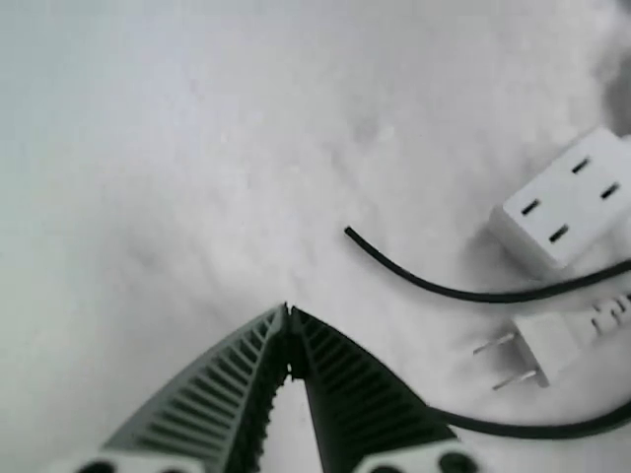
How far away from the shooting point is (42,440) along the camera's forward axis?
172mm

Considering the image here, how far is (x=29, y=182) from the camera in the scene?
19.8 cm

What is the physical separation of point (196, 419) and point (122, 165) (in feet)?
0.43

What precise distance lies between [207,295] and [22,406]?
89 millimetres

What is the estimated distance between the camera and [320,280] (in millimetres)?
160

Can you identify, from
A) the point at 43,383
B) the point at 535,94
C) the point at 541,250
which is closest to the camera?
the point at 541,250

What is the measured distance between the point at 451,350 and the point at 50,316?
0.508 feet

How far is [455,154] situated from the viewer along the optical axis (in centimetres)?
15.7

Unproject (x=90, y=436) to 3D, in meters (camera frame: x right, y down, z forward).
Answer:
(-0.080, 0.076, 0.168)

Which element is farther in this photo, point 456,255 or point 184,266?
point 184,266

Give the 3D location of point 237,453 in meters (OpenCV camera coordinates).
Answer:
(-0.012, 0.040, 0.081)

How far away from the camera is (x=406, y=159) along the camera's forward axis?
0.528ft

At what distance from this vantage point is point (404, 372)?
0.15 m

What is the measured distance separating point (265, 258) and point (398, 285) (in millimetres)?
49

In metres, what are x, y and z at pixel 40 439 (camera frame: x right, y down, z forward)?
(-0.102, 0.080, 0.173)

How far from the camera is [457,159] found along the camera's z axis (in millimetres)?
157

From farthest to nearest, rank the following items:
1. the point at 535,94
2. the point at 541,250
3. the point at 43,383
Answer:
the point at 43,383 > the point at 535,94 > the point at 541,250

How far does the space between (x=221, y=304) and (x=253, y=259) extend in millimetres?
20

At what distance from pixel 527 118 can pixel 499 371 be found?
0.09 m

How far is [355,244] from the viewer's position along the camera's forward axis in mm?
159

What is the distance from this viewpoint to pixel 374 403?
3.60 inches

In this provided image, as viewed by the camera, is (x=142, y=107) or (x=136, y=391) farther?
(x=142, y=107)
